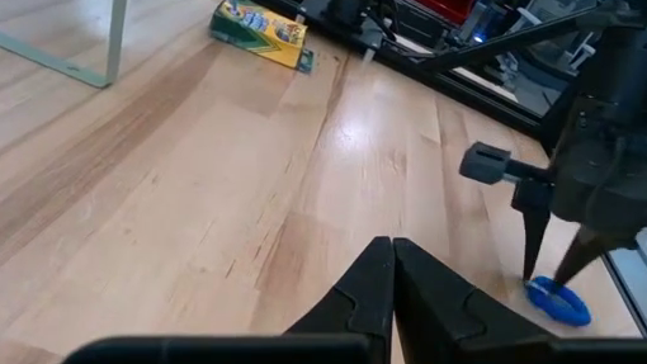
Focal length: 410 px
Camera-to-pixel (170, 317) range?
That's 8.1 in.
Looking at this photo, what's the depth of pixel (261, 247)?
Its depth is about 10.2 in.
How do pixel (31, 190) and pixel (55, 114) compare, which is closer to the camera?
That would be pixel (31, 190).
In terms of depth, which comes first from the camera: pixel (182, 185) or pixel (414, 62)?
Pixel (182, 185) is closer.
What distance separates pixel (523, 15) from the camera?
Looks like 115.4 in.
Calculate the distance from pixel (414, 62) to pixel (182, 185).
It comes to 16.9 in.
